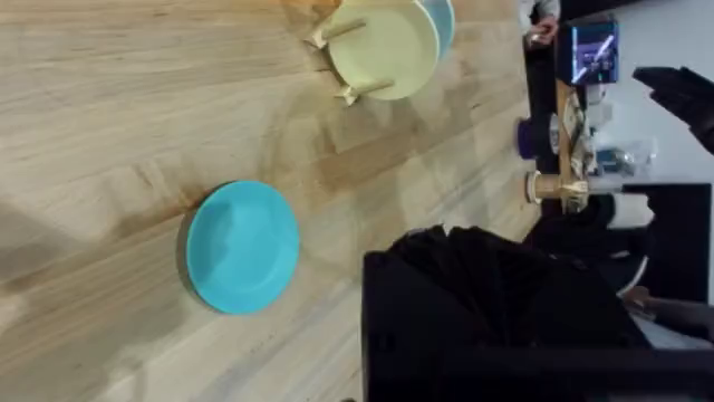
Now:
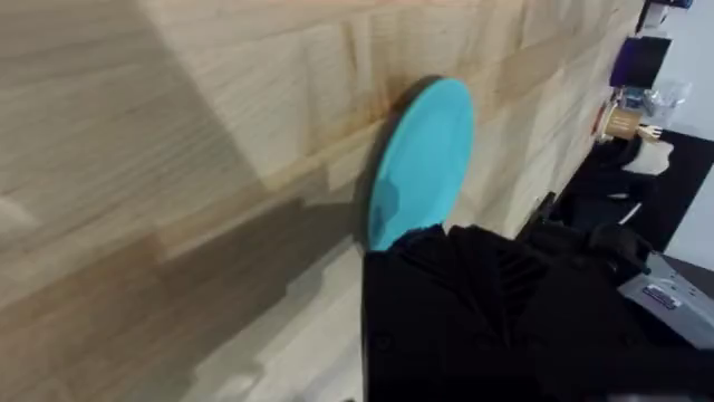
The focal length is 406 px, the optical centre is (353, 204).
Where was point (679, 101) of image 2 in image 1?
[652, 156]
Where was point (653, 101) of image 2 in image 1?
[627, 161]
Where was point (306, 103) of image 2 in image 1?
[112, 208]
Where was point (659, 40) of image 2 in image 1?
[543, 115]
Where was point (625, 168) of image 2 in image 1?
[609, 226]
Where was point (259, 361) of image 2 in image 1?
[112, 376]
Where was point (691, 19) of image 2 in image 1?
[627, 88]
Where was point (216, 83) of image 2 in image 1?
[44, 205]
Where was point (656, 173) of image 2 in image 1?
[643, 225]
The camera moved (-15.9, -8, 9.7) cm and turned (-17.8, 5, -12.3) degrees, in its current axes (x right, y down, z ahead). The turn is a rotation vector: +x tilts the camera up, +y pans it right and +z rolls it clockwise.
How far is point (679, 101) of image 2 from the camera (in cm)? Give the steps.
In image 1: (652, 156)
Lens distortion: small
Corrected for the turn = (652, 156) rotated by (17.8, -5, 12.3) degrees = (633, 91)
Parallax in x = 633 − 679 = -46 px
Pixels from centre = 633 − 353 = 280 px
Depth = (focal length × move right − pixels from centre × move ahead) ÷ parallax = (406 × (-15.9) − 280 × 9.7) ÷ (-46) = (-6455.4 − 2716) ÷ (-46) = -9171.4 ÷ (-46) = 199.4 cm
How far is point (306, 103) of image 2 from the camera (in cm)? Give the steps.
In image 1: (112, 208)
Lens distortion: small
Corrected for the turn = (112, 208) rotated by (17.8, -5, 12.3) degrees = (62, 11)
Parallax in x = 62 − 306 = -244 px
Pixels from centre = 62 − 353 = -291 px
Depth = (focal length × move right − pixels from centre × move ahead) ÷ parallax = (406 × (-15.9) − (-291) × 9.7) ÷ (-244) = (-6455.4 − (-2822.7)) ÷ (-244) = -3632.7 ÷ (-244) = 14.9 cm
